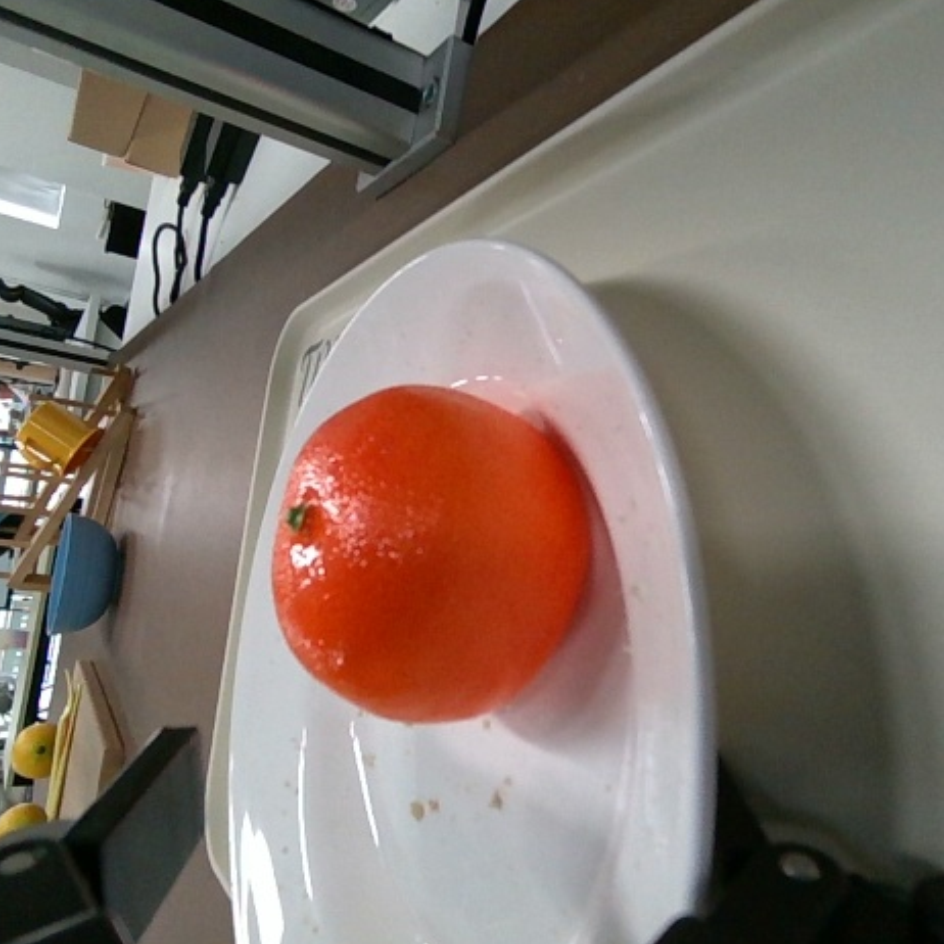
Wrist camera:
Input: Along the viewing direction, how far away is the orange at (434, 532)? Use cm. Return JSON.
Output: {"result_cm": 15.0}
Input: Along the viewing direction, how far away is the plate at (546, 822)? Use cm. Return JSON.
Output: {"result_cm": 17.3}
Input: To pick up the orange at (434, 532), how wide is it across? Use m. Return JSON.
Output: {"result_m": 0.066}
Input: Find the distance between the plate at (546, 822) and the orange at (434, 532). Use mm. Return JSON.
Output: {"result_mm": 73}
